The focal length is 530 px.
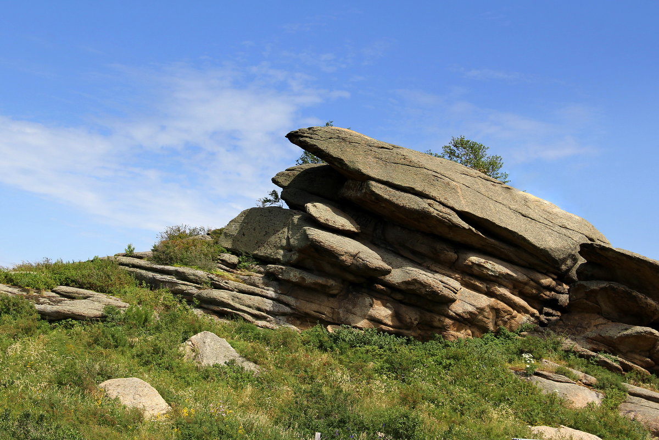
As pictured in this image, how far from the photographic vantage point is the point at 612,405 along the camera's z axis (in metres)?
15.6

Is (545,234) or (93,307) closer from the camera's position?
(93,307)

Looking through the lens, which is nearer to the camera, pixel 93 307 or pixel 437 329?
pixel 93 307

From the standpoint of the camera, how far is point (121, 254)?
72.1 feet

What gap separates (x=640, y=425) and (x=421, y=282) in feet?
25.2

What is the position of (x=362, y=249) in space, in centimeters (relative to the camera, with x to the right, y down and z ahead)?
(122, 109, 1923)

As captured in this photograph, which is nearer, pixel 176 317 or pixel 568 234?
pixel 176 317

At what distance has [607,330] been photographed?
20109mm

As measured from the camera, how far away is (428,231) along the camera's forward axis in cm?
2092

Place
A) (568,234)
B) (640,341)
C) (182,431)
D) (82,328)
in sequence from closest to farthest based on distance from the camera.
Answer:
(182,431), (82,328), (640,341), (568,234)

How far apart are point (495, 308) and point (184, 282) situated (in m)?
12.0

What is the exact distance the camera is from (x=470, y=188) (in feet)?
72.1

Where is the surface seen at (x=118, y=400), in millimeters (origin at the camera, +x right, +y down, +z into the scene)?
(-4467, 3804, 11125)

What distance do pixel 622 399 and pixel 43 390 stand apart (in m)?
16.0

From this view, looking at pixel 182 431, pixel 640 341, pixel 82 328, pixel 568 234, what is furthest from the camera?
pixel 568 234

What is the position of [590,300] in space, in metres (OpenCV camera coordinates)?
(10.47, 3.21, 21.12)

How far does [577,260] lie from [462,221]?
6550 mm

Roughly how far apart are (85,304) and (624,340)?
18.9 m

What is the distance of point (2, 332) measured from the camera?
14516 mm

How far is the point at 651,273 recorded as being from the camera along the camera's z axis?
19.8 meters

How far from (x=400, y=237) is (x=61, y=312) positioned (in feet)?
40.6

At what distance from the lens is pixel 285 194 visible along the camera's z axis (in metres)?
23.3

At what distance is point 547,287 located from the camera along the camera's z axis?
72.3 feet
